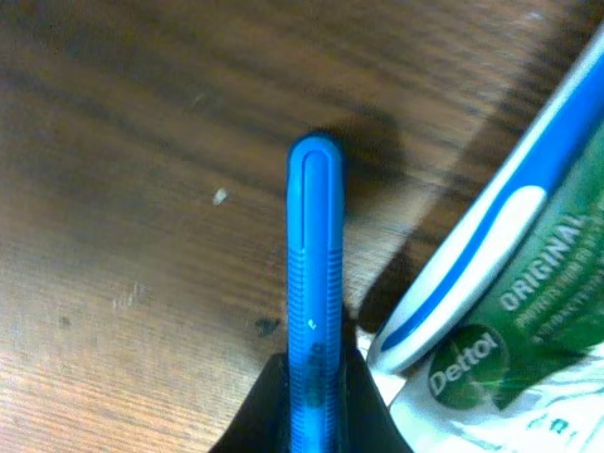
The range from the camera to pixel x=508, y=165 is 2.9 inches.
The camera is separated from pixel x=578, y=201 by 2.6 inches.
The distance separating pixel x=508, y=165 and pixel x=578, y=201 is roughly 0.5 inches.
